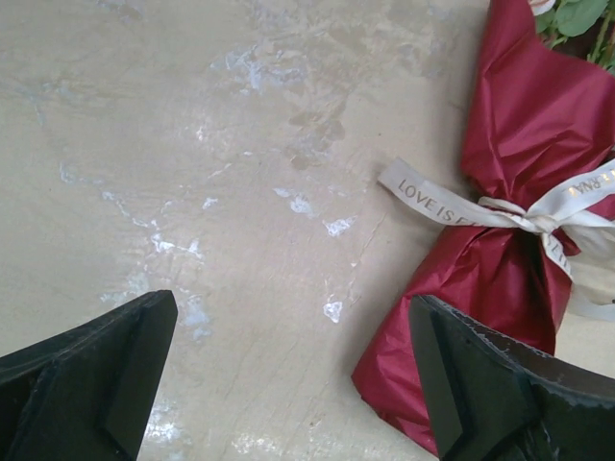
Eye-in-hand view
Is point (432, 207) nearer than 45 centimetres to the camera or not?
yes

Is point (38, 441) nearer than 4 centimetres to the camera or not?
no

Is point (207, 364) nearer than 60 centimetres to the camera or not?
yes

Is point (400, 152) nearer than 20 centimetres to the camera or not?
no

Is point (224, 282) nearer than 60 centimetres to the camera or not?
yes

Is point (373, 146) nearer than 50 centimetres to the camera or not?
yes

